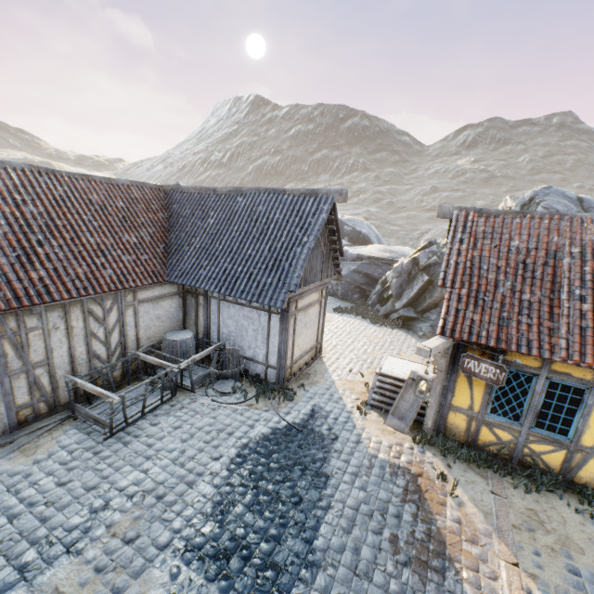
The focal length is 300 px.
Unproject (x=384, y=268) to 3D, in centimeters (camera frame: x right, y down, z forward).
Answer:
(600, -194, 2033)

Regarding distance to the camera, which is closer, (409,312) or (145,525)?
(145,525)

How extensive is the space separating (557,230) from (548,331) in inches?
104

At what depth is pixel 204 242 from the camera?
32.3 feet

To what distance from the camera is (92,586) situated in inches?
166

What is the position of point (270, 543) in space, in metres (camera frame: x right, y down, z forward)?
(-0.44, 4.10, 4.94)

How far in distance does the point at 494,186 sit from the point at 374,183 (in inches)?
1092

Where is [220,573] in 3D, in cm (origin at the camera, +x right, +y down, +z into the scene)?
(-116, 417, 448)

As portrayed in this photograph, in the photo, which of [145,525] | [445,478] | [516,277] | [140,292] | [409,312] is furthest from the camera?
[409,312]

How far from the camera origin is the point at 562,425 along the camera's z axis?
20.9ft

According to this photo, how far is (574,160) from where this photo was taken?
78812 millimetres

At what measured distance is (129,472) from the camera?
602 cm

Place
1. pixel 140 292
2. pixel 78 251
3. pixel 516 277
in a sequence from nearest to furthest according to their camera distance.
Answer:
1. pixel 516 277
2. pixel 78 251
3. pixel 140 292

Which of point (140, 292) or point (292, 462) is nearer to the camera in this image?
point (292, 462)

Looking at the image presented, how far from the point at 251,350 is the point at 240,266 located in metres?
2.75

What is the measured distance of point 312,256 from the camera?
9492mm

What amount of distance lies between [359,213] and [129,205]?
51738 mm

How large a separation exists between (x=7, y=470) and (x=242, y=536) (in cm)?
492

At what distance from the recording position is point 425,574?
468 centimetres

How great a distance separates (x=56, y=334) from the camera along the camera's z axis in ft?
23.4

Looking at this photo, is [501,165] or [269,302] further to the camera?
[501,165]

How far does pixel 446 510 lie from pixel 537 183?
298ft

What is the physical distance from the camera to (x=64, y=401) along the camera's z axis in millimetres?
7578
